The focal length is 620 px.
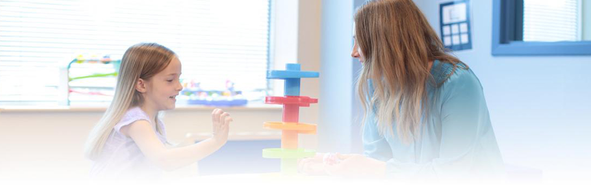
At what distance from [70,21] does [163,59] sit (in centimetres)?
127

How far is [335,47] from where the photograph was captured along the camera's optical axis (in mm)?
2884

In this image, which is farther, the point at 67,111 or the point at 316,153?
the point at 67,111

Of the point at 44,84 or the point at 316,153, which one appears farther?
the point at 44,84

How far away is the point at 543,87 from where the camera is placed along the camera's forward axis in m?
2.10

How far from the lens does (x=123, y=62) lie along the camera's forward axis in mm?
1708

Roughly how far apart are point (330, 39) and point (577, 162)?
128 cm

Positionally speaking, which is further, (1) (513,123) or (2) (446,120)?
(1) (513,123)

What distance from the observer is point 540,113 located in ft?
6.97

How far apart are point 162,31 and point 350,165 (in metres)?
1.93

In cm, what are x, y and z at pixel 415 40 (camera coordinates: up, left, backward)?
(11, -26, -134)

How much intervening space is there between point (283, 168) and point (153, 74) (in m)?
0.64

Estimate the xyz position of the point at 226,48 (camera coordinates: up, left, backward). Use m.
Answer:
(0.22, 0.34, -3.10)

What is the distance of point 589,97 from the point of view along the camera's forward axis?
1.94 meters

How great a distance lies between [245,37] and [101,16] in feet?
2.30

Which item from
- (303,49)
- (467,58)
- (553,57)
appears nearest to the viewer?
(553,57)

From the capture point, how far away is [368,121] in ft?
5.18

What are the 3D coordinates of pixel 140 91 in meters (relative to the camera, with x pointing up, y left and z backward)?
(0.00, 0.42, -1.69)

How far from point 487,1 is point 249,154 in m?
1.32

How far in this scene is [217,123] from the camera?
1.45 m

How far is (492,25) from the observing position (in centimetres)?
230

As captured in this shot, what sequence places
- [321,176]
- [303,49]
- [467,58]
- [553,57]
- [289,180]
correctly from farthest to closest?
[303,49] → [467,58] → [553,57] → [321,176] → [289,180]

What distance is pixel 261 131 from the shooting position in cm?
295
